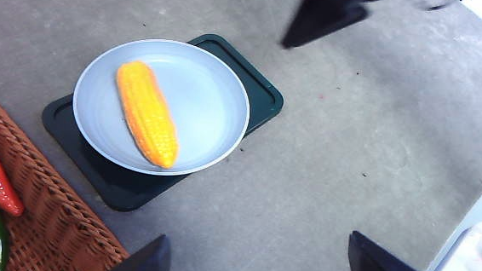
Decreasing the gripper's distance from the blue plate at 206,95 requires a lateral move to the left.
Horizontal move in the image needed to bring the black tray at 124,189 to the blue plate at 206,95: right.
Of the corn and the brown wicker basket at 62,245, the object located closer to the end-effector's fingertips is the brown wicker basket.
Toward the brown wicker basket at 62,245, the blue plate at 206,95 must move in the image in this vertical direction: down.
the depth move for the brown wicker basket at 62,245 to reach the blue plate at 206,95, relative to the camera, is farther
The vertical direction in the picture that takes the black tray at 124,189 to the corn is up.
